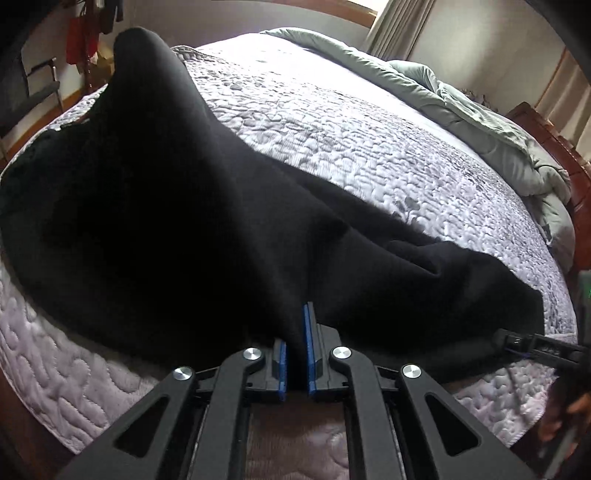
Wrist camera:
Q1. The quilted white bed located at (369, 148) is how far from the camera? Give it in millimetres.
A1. Its depth is about 316 millimetres.

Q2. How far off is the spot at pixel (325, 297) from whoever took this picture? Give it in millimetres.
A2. About 139 millimetres.

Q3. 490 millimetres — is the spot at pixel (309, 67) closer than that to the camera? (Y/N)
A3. N

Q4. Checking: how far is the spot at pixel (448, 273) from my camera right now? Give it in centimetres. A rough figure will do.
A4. It's roughly 17 centimetres from the lens.

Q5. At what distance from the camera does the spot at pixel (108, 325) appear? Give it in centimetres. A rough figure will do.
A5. Around 9 centimetres.

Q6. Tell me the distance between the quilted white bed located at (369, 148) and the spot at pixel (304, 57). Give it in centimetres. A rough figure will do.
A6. About 87 centimetres.

